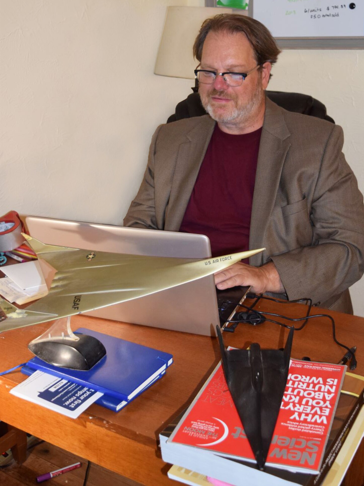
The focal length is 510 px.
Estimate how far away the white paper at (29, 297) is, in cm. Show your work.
Edge pixels: (16, 304), (47, 287)
Real span across the view ≈ 8.5 cm
Span in pixels = sqrt((47 - 16)^2 + (304 - 287)^2) = 35 px
Distance = focal length * real span / span in pixels = 510 * 8.5 / 35 = 123.9 cm
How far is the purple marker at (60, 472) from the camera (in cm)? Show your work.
Edge pixels: (36, 480), (81, 463)
Real span across the view ≈ 16.2 cm
Span in pixels = sqrt((81 - 36)^2 + (480 - 463)^2) = 48 px
Distance = focal length * real span / span in pixels = 510 * 16.2 / 48 = 172.1 cm
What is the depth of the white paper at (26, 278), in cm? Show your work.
Edge pixels: (0, 270), (38, 263)
Real span across the view ≈ 10.1 cm
Span in pixels = sqrt((38 - 0)^2 + (270 - 263)^2) = 39 px
Distance = focal length * real span / span in pixels = 510 * 10.1 / 39 = 132.1 cm
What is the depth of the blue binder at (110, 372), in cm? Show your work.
Edge pixels: (27, 365), (172, 359)
Real span across the view ≈ 26.3 cm
Span in pixels = sqrt((172 - 27)^2 + (365 - 359)^2) = 145 px
Distance = focal length * real span / span in pixels = 510 * 26.3 / 145 = 92.5 cm
